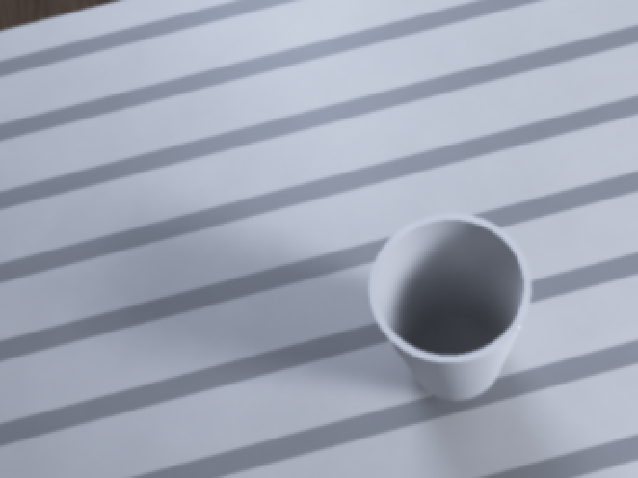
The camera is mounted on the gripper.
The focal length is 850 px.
Assess if the point at (x=51, y=195) is at a larger distance from the camera than the cup at pixel (x=451, y=301). Yes
Depth estimate for the point at (x=108, y=251), please. Answer in m. About 0.488 m
Depth comparison between the point at (x=556, y=317) and the point at (x=60, y=116): which is farther? The point at (x=60, y=116)
How much is the distance from the cup at pixel (x=451, y=301) to the point at (x=60, y=116), in m? About 0.266 m
Give an estimate of the distance between the point at (x=270, y=108) and the point at (x=556, y=317). Answer in m. About 0.206 m
Depth of the point at (x=35, y=43) from the viewer, in m? About 0.563 m
Can you tell how far the point at (x=27, y=184) is from the camera, in m? About 0.517 m
Estimate depth: the point at (x=270, y=108). Answer in m. About 0.511 m
